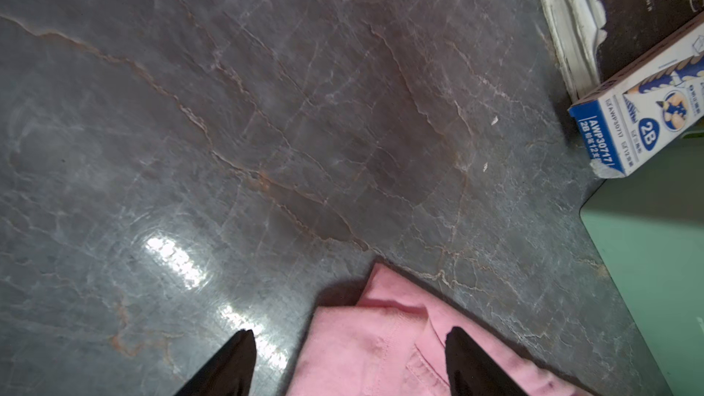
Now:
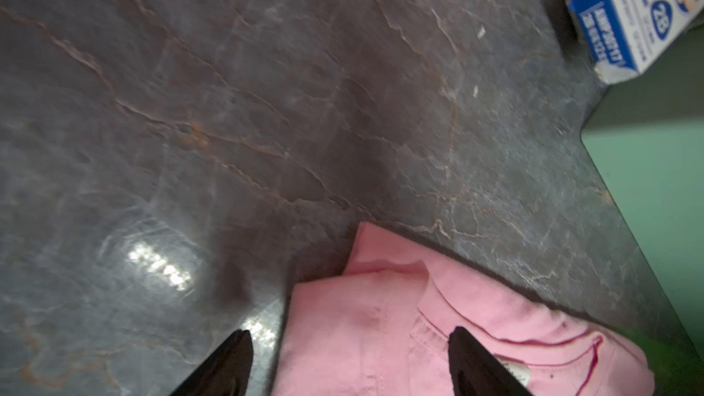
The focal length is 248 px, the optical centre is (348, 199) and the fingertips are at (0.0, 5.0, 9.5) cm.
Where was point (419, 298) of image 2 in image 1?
[417, 336]
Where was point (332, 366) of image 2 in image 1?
[338, 380]
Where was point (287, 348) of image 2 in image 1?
[304, 358]
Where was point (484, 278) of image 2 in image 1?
[477, 327]
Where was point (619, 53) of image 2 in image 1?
[609, 156]
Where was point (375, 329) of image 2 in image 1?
[377, 356]
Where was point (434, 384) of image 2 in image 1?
out of view
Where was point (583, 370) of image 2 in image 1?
out of view
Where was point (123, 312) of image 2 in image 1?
[187, 306]
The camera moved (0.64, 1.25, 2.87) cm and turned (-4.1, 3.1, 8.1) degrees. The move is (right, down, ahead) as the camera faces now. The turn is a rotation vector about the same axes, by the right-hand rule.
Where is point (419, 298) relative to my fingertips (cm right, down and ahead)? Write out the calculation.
Same point in image 1: (417, 336)
Lens distortion: small
With the camera's turn undone = (417, 336) rotated by (4.1, -3.1, -8.1) degrees = (417, 302)
Shift in y = 302 - 298 = 4 px, too small to triangulate
Estimated depth ≈ 12.3 cm
Right of the camera ≈ 3.5 cm
Down from the camera ≈ 4.6 cm
Offset = (right, down, depth) - fingertips = (3.5, 4.6, 12.3) - (0.0, 5.0, 9.5) = (3.5, -0.4, 2.8) cm
Between the fingers? no
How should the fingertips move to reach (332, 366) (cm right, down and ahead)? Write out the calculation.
Same point in image 1: (338, 380)
Lens distortion: small, but non-square pixels can throw off triangulation
Estimated depth ≈ 11.2 cm
Right of the camera ≈ -0.7 cm
Down from the camera ≈ 7.0 cm
Offset = (right, down, depth) - fingertips = (-0.7, 7.0, 11.2) - (0.0, 5.0, 9.5) = (-0.7, 2.0, 1.7) cm
Between the fingers? no
